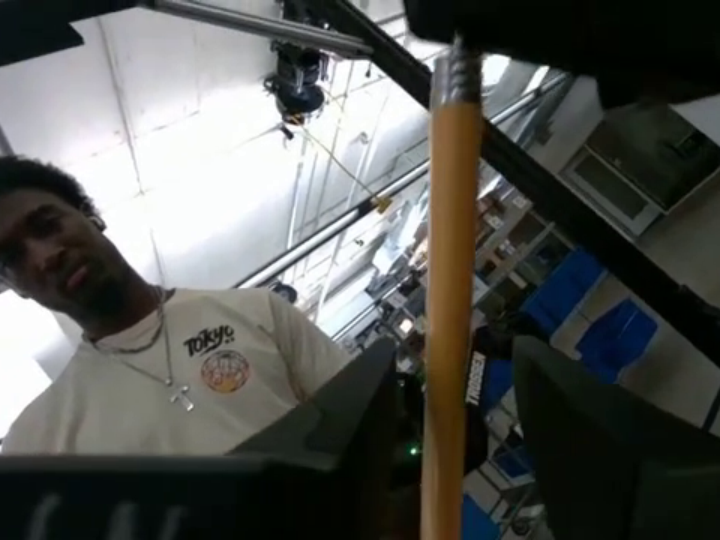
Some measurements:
- Hey, which is nearer the camera, the spot at (405,71) or the spot at (327,405)?
- The spot at (327,405), I think.
- Say which is more distant from the camera: the spot at (173,111) or the spot at (359,276).
- It would be the spot at (359,276).
- depth from camera for the spot at (395,105)
- 13.6 ft.
- Distance of the spot at (180,279) from the lens?
- 12.3 ft or so.
- Estimate the distance between the camera and the spot at (672,198).
- Looks like 16.3 ft.
- Could you tell me how far apart the spot at (180,279) and the spot at (405,71) really are?
- approx 11.1 ft
